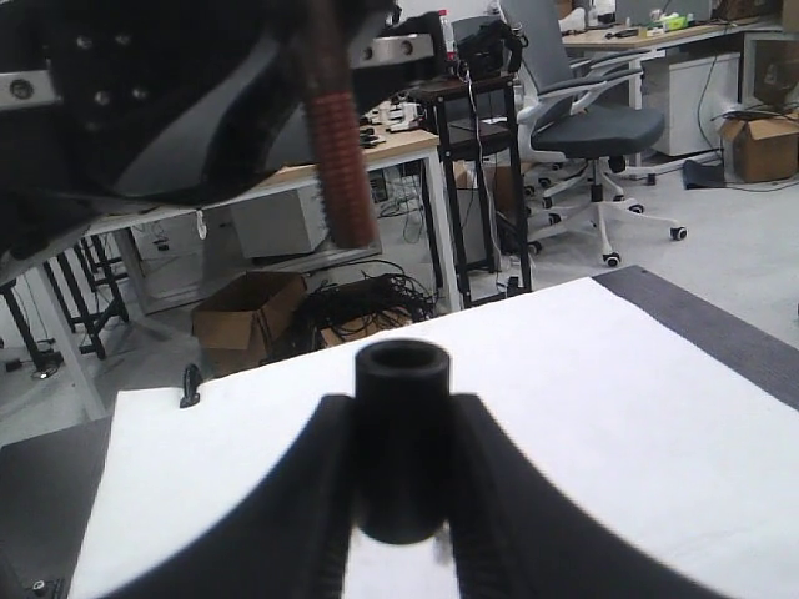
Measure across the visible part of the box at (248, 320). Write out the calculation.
Actual span: about 42.4 cm
Opposite edges: (204, 351), (303, 284)
Span in the image = sqrt((303 - 204)^2 + (351 - 284)^2) = 120 px
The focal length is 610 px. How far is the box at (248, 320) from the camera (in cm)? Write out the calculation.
Distance from the camera = focal length * actual span / span in the image = 610 * 42.4 / 120 = 215.5 cm
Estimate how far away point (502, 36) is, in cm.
198.3
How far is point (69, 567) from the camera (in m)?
0.49
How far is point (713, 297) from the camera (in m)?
2.11
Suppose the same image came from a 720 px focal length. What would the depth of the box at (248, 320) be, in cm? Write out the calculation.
Distance from the camera = focal length * actual span / span in the image = 720 * 42.4 / 120 = 254.4 cm
